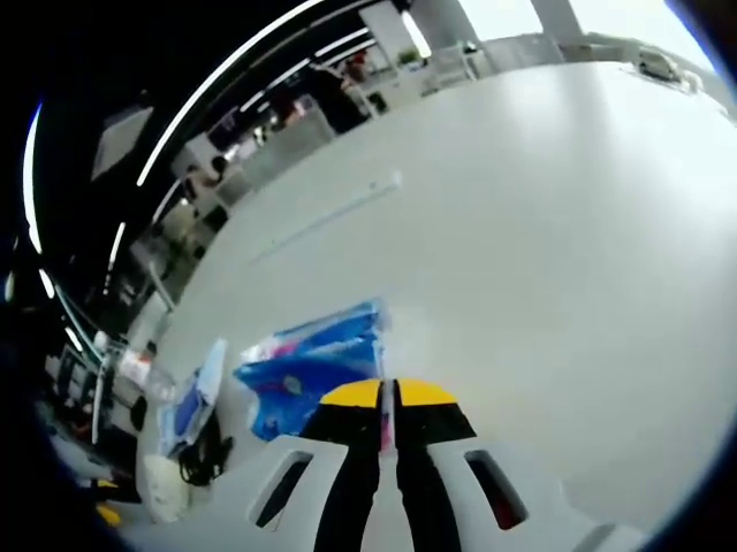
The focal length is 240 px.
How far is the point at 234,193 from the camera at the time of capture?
2.249 metres

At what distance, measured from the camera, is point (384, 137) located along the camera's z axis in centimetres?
50.9

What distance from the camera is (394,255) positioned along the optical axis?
0.724 ft

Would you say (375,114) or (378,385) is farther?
(375,114)

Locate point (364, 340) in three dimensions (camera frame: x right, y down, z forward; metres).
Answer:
(-0.009, 0.040, 0.133)

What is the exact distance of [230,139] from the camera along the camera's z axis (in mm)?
2542

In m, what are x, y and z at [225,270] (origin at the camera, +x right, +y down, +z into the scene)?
(-0.341, 0.003, 0.460)

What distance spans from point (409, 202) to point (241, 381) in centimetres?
24.5

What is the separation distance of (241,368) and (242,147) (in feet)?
11.690

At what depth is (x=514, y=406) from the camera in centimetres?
9.8

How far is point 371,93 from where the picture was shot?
235.9cm

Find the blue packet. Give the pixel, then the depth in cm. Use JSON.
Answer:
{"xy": [309, 366], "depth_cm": 15.1}

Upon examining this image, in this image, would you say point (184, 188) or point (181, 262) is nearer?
point (184, 188)

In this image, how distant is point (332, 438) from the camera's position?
6.1cm

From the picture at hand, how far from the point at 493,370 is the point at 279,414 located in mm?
156

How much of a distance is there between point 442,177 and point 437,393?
0.248 meters

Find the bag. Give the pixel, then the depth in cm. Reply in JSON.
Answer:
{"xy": [190, 397], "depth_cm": 21.0}

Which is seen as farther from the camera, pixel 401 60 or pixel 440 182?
pixel 401 60

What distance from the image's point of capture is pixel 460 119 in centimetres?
38.9
